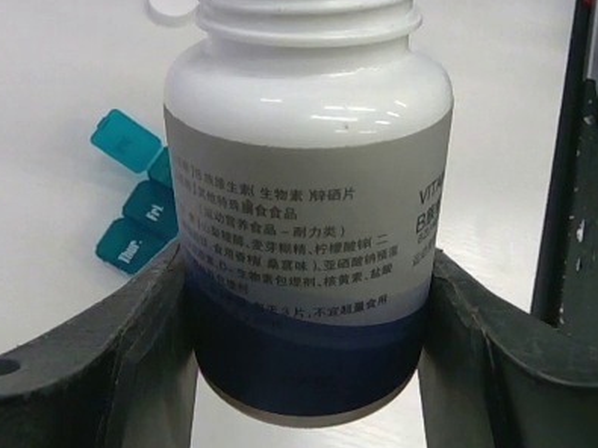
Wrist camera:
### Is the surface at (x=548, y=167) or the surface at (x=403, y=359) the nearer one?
The surface at (x=403, y=359)

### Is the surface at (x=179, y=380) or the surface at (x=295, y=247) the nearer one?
The surface at (x=295, y=247)

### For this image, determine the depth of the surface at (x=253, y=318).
About 10.3 centimeters

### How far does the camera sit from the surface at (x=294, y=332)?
About 10.2 centimeters

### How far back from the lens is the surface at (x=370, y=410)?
About 11.7 centimeters

